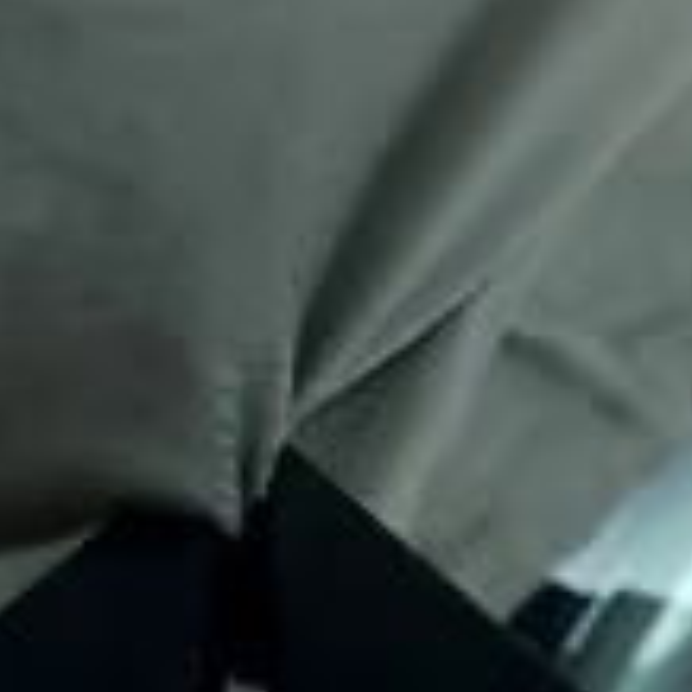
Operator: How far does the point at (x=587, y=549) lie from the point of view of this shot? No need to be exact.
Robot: I'd estimate 67 centimetres.
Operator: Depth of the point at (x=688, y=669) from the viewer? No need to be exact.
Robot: 79 centimetres or so.
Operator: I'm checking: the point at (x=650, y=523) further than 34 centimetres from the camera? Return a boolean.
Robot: true
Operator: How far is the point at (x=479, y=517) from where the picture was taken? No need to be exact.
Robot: Somewhere near 57 centimetres.
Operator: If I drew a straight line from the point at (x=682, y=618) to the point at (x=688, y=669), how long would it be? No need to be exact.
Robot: Best guess: 3 centimetres.
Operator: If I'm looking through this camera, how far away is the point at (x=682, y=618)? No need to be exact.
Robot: 78 centimetres, roughly.
